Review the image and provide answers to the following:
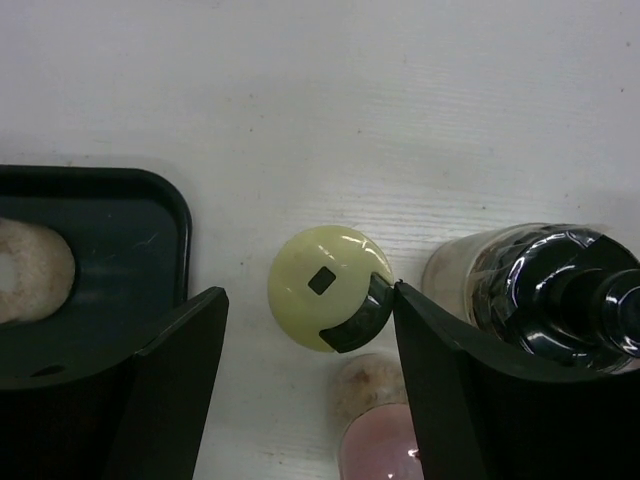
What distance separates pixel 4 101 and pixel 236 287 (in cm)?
20.5

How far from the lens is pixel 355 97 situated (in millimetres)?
259

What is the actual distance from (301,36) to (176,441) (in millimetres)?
253

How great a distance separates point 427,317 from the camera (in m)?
0.10

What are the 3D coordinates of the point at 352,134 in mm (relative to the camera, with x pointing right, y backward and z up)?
(20, -257, 71)

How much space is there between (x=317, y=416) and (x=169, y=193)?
0.535 ft

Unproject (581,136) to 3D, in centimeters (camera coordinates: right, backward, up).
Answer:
(17.0, -25.4, 7.0)

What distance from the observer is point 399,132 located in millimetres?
257

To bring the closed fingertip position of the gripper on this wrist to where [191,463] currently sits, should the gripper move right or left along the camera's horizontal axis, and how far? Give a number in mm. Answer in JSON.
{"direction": "left", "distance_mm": 31}

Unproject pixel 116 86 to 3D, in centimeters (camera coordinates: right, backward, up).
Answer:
(-13.9, -26.4, 10.7)

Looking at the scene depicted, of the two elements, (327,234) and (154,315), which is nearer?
(327,234)

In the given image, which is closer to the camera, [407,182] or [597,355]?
[597,355]

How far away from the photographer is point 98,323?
251 mm

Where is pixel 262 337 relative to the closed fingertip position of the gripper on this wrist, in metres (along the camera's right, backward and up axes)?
(-0.032, -0.099, -0.040)

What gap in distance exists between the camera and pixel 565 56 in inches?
10.18

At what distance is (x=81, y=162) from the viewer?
0.26 meters

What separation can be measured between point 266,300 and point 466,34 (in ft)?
0.72

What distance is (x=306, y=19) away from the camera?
0.27m

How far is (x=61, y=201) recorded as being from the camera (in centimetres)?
25.8

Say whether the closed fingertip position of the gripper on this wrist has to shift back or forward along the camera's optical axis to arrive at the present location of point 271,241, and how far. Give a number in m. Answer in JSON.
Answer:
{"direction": "forward", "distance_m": 0.104}

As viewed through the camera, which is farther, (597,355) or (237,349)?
(237,349)

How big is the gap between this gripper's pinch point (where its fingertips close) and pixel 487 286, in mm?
69

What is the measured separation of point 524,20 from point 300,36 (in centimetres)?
15.1

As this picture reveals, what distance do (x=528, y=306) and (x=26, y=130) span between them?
31.6cm

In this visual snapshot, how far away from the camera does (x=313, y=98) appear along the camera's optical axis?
26.0 cm
